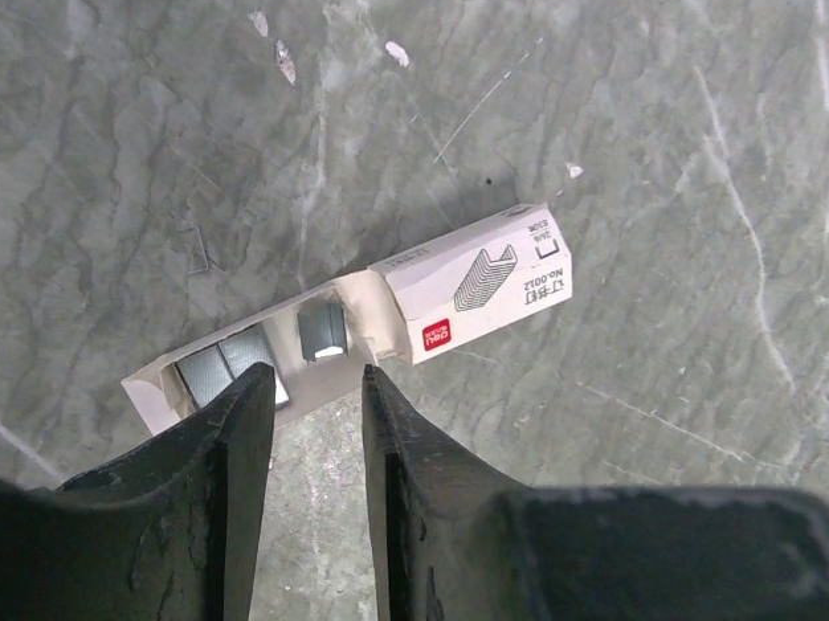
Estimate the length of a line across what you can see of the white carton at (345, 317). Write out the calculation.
Physical size ≈ 2.8 cm
Endpoints: (330, 281), (365, 363)
Size in pixels = √((365 − 330)² + (363 − 281)²) = 89 px
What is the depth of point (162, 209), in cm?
15.8
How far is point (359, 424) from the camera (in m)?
0.19
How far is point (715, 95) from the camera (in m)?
0.18
